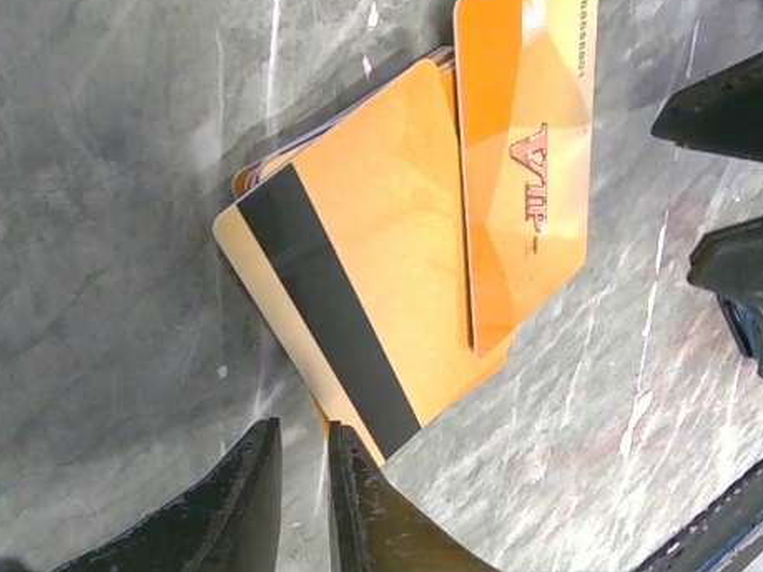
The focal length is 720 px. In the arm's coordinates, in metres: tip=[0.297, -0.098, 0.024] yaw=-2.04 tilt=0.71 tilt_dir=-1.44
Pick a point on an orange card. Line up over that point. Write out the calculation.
Orange card: pixel (524, 19)
Spot straight below the gripper: (262, 397)
Offset right in the picture ≈ 0.062 m
Offset up in the picture ≈ 0.076 m
Picture right, in the arm's axes = (cos(yaw), sin(yaw)) = (cos(-2.04), sin(-2.04)) = (-0.452, -0.892)
Picture up, in the arm's axes = (-sin(yaw), cos(yaw)) = (0.892, -0.452)
Move = offset right × picture right + offset up × picture up = 0.062 × (-0.452, -0.892) + 0.076 × (0.892, -0.452) = (0.040, -0.090) m
New position = tip + move = (0.297, -0.098) + (0.040, -0.090) = (0.337, -0.188) m
Distance to move = √(0.040² + (-0.090)²) = 0.098 m
Lined up to begin with (within 0.02 m)? 0.098 ≥ 0.02, so no
